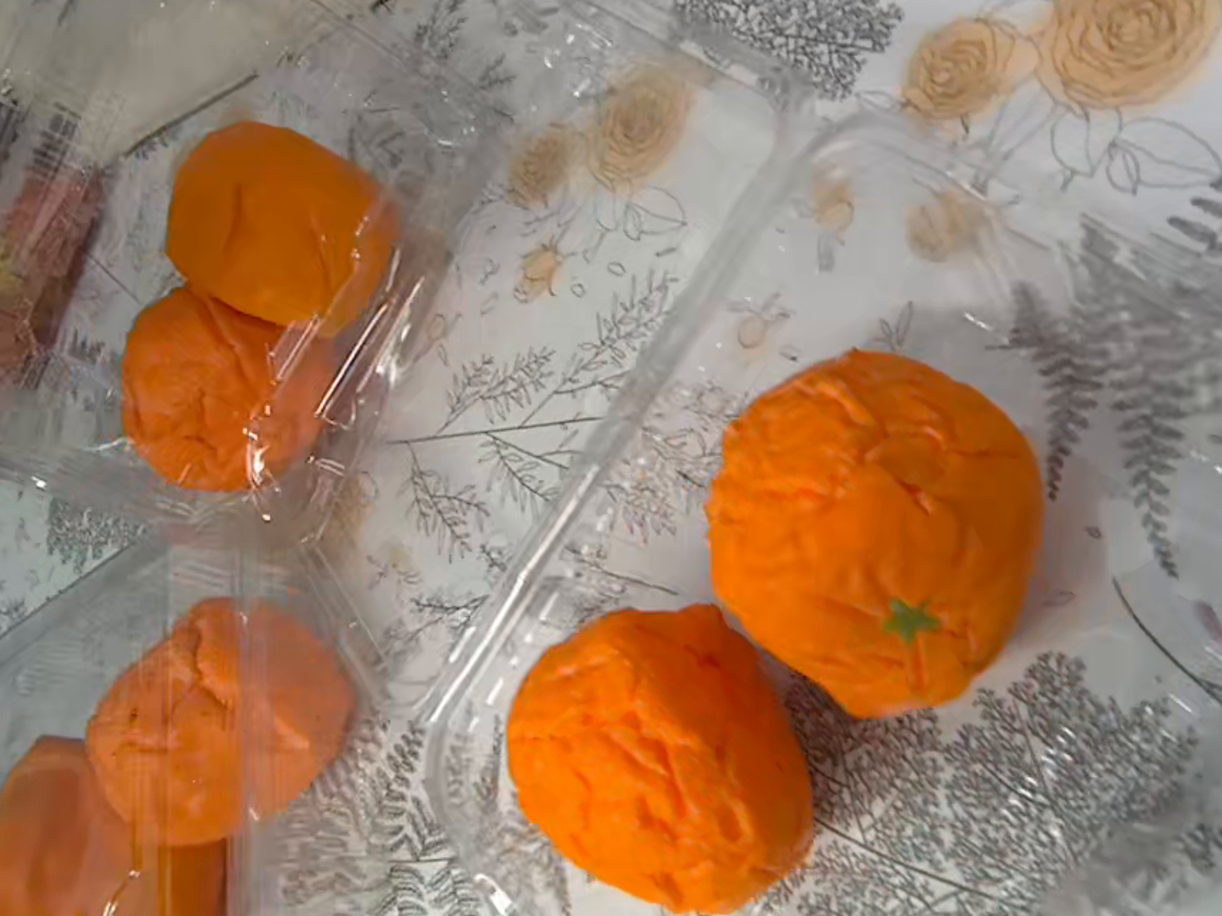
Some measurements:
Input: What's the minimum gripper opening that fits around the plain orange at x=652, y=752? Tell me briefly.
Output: A gripper closing on the plain orange at x=652, y=752 needs an opening of about 5.2 centimeters.
